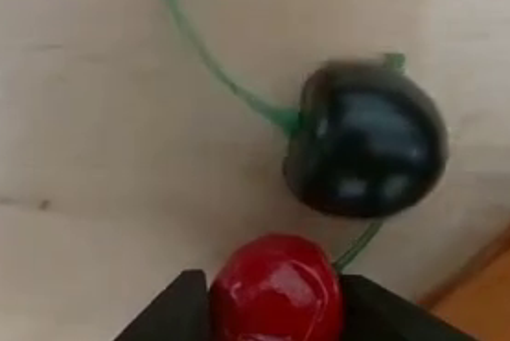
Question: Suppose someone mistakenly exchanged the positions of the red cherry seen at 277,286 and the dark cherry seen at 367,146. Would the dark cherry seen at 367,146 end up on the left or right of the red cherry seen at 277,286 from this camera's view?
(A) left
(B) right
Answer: (A)

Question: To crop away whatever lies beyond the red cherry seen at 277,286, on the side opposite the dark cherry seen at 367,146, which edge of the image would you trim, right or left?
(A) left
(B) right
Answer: (A)

